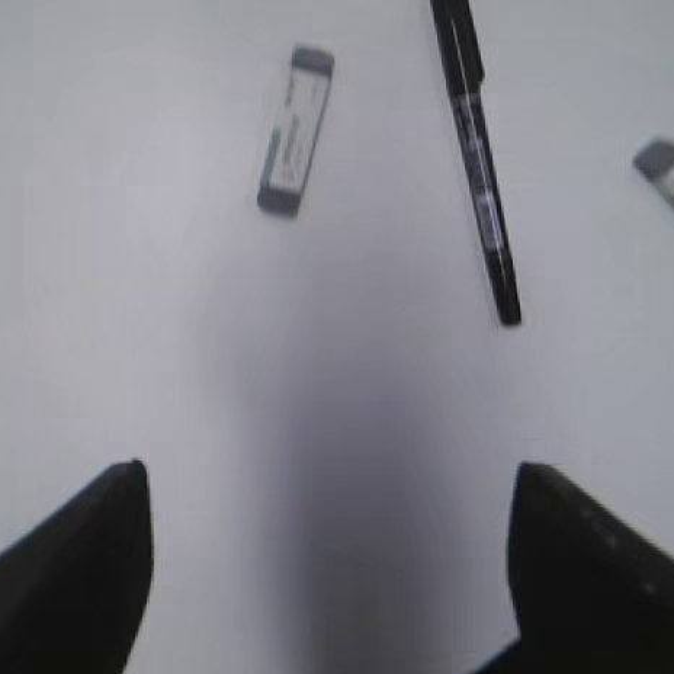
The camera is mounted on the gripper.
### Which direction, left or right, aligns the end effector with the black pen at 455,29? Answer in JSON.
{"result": "right"}

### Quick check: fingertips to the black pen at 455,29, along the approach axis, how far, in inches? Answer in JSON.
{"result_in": 7}

